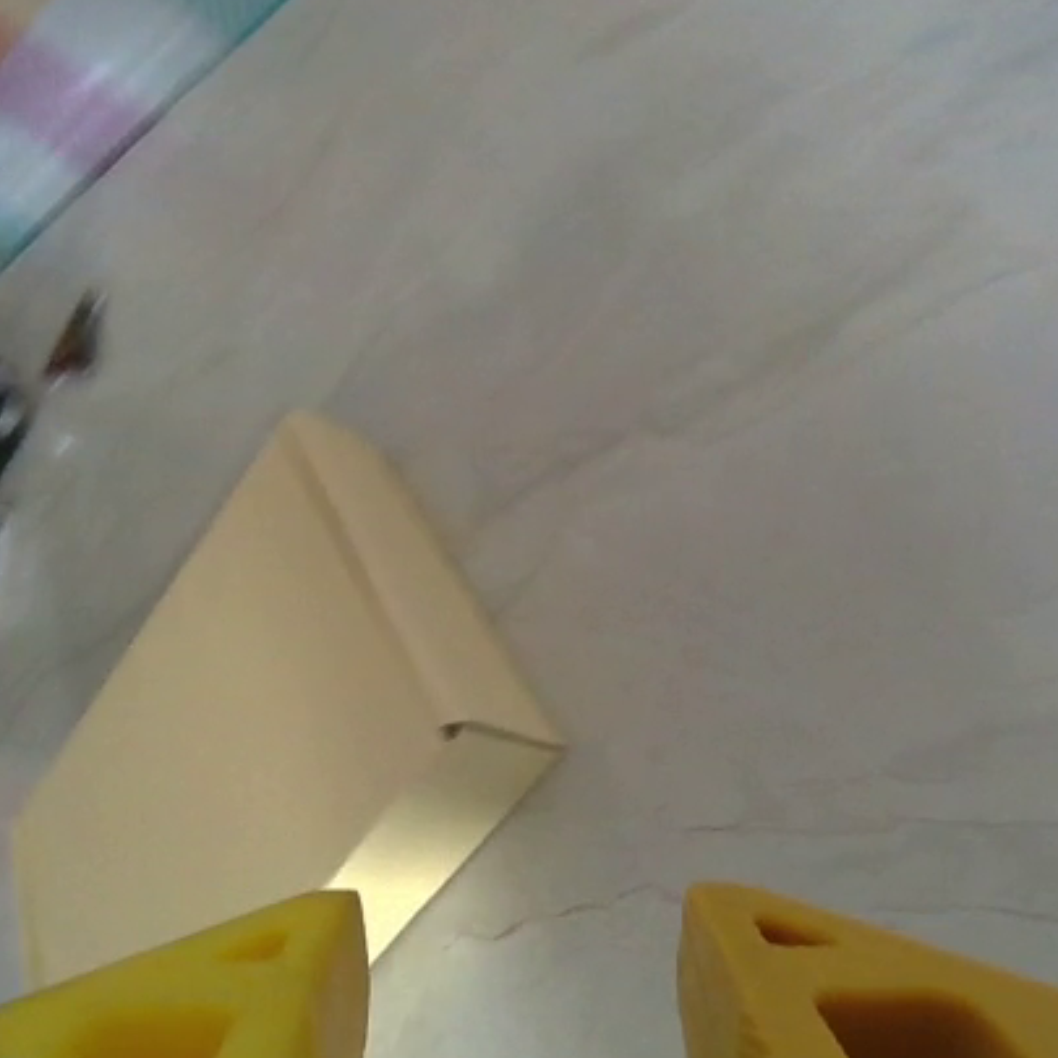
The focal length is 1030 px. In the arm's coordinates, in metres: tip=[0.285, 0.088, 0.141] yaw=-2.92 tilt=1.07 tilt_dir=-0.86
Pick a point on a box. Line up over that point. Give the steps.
Box: pixel (228, 711)
Spot straight below the gripper: (1002, 979)
Offset right in the picture ≈ -0.193 m
Offset up in the picture ≈ 0.079 m
Picture right, in the arm's axes = (cos(yaw), sin(yaw)) = (cos(-2.92), sin(-2.92)) = (-0.976, -0.220)
Picture up, in the arm's axes = (-sin(yaw), cos(yaw)) = (0.220, -0.976)
Move = offset right × picture right + offset up × picture up = -0.193 × (-0.976, -0.220) + 0.079 × (0.220, -0.976) = (0.206, -0.035) m
Goal = tip + move = (0.285, 0.088) + (0.206, -0.035) = (0.491, 0.053) m
Distance to move = √(0.206² + (-0.035)²) = 0.209 m
Lined up before moving (within 0.02 m)? 0.209 ≥ 0.02, so no
